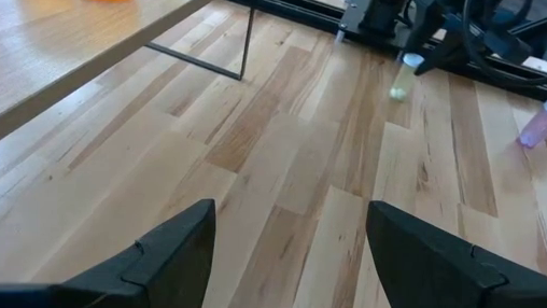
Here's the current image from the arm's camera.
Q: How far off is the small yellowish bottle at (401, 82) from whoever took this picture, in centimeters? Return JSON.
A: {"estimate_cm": 48.9}
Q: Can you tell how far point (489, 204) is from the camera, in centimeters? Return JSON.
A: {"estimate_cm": 38.2}
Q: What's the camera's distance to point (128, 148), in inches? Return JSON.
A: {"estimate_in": 13.5}
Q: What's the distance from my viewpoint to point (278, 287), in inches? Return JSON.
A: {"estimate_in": 10.7}
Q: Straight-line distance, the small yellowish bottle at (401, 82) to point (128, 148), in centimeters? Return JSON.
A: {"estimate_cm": 36.6}
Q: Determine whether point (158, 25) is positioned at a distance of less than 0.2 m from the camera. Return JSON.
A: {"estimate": false}
